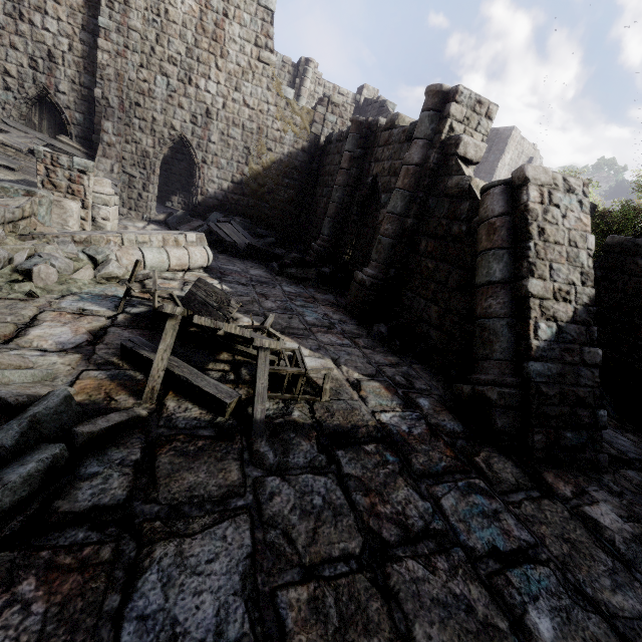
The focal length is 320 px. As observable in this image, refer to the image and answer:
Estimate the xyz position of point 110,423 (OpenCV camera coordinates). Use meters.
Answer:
(-2.00, 0.98, 3.06)

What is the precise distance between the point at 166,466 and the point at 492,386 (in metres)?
4.53

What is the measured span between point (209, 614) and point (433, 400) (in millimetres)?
4524

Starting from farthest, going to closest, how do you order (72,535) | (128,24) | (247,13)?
1. (247,13)
2. (128,24)
3. (72,535)

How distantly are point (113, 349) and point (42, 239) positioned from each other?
3.98 meters

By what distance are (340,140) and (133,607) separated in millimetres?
15611

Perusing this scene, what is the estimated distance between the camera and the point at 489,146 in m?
29.8

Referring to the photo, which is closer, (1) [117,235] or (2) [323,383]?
(2) [323,383]

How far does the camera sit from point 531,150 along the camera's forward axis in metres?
31.1

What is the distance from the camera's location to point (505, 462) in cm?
444

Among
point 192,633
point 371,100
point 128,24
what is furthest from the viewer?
point 371,100

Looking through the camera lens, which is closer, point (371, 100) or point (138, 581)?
point (138, 581)

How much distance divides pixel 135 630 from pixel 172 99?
56.8 ft

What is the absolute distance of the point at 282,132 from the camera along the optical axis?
15641mm

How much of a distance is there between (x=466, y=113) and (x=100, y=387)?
9.11m

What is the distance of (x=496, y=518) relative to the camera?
3.46 metres

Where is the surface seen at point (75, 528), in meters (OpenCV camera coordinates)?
(-1.77, 1.49, 2.31)

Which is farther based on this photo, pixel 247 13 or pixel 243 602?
pixel 247 13

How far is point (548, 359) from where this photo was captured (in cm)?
498

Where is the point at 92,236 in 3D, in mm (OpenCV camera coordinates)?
(-5140, -1909, 7230)

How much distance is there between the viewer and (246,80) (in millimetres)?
14391

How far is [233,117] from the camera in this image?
1477 cm

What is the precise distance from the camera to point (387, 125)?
10.4 metres
